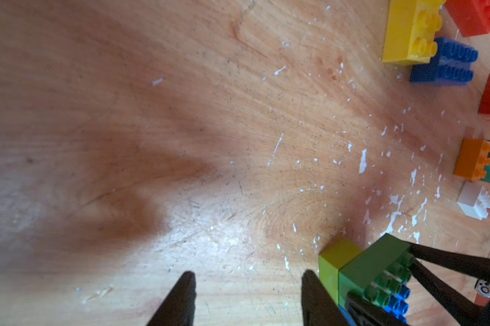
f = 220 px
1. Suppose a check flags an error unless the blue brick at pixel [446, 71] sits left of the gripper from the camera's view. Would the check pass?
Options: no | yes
no
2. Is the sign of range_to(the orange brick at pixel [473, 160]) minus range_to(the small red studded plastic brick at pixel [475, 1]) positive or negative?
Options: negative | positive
positive
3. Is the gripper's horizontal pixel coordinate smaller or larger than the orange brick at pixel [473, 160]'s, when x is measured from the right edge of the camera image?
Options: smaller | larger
larger
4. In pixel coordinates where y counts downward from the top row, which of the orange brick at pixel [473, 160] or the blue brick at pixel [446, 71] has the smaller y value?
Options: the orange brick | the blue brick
the blue brick
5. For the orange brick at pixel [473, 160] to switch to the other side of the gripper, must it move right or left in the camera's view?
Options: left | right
left
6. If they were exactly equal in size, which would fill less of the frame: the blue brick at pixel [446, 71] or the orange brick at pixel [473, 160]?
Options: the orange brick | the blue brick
the orange brick
